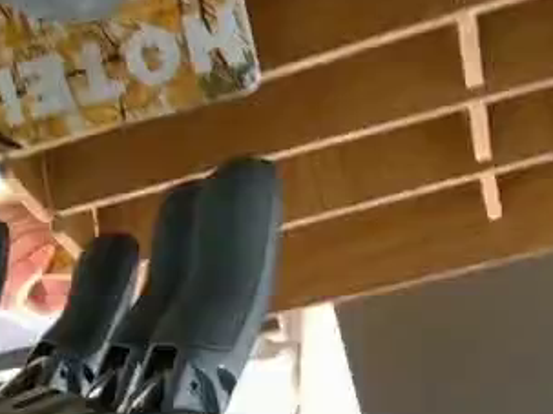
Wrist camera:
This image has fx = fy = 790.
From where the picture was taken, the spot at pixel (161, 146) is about 19.1 centimetres away.
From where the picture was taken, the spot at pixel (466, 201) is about 22.8 centimetres away.
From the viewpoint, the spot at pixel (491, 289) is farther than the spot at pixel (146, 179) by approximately 14.6 centimetres.
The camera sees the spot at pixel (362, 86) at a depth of 18.6 centimetres.
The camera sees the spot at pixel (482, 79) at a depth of 18.0 centimetres.
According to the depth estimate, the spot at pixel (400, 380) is 31.8 centimetres from the camera.
